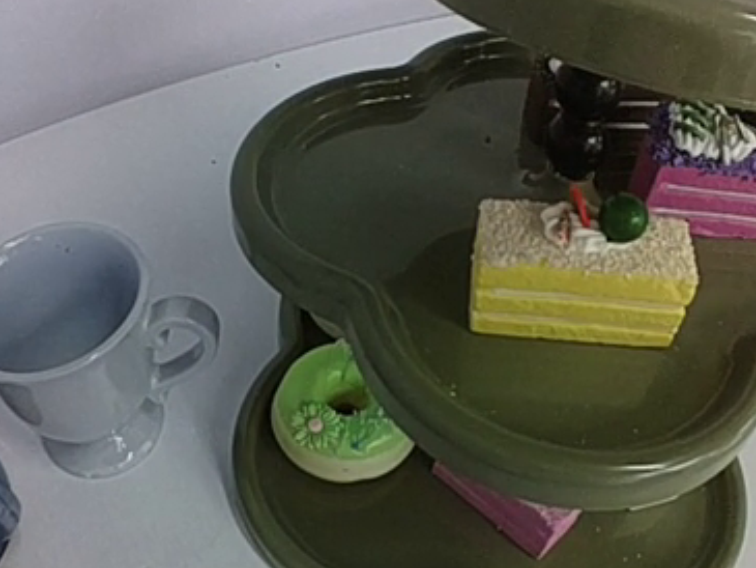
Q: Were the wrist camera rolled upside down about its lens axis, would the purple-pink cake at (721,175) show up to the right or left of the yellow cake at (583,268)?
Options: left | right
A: left
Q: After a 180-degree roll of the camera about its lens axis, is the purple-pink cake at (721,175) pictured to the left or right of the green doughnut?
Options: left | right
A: left
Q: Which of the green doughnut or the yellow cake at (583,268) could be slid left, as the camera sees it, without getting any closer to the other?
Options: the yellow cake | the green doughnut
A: the green doughnut
